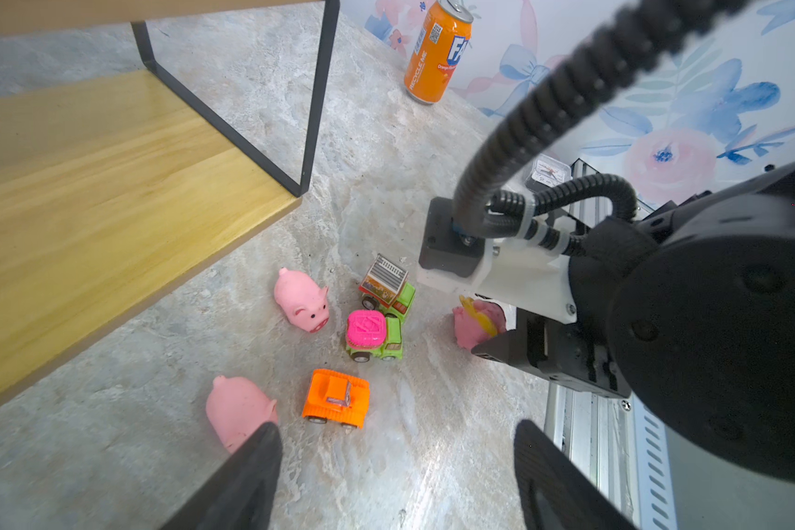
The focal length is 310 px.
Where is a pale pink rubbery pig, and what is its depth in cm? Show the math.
Position in the image: (301, 298)
Edge pixels: (275, 287), (328, 313)
Span in the image = sqrt((328 - 275)**2 + (313 - 287)**2) = 59 px
Real span ~ 4.4 cm
Depth = focal length * real span / span in the image = 310 * 4.4 / 59 = 23.1 cm
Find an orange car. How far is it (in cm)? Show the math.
Position in the image: (338, 393)
Edge pixels: (308, 392), (368, 408)
Span in the image = sqrt((368 - 308)**2 + (408 - 392)**2) = 62 px
Real span ~ 4.1 cm
Depth = focal length * real span / span in the image = 310 * 4.1 / 62 = 20.5 cm
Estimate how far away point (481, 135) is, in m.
0.515
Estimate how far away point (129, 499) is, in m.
0.165
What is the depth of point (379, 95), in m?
0.463
